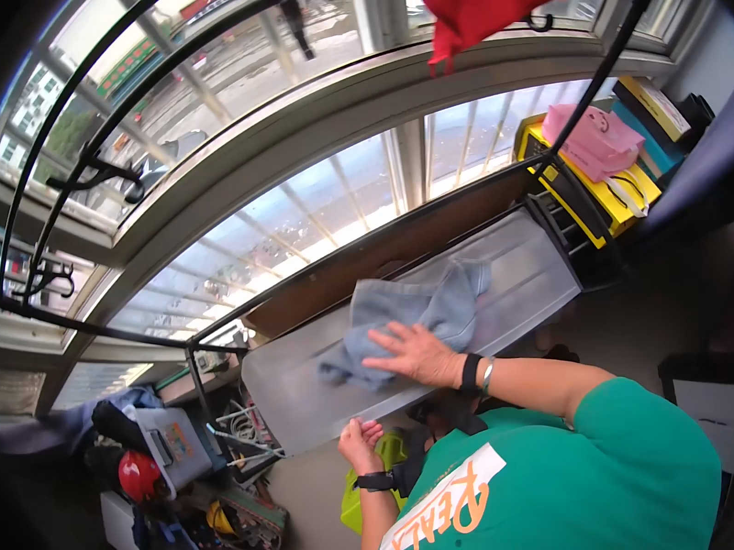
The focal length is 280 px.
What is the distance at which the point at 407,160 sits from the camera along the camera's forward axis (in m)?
0.533

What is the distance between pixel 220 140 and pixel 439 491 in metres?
0.454

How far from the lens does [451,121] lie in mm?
1349

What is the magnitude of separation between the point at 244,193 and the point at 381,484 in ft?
1.639

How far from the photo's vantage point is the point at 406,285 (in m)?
0.551

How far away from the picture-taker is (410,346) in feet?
1.413

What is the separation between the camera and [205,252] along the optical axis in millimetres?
587

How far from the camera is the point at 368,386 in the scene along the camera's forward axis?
489 millimetres

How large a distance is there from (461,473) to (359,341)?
284 millimetres

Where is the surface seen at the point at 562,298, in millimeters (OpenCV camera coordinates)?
(402, 46, 482)

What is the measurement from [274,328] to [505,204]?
0.656 m

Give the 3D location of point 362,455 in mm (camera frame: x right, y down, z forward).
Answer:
(-14, 315, 422)

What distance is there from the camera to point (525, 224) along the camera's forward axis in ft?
1.823

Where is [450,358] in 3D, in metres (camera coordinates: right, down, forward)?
(0.130, 0.130, 0.416)

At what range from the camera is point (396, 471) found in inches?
15.65

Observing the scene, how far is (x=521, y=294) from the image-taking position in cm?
56.2

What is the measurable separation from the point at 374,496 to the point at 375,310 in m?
0.345
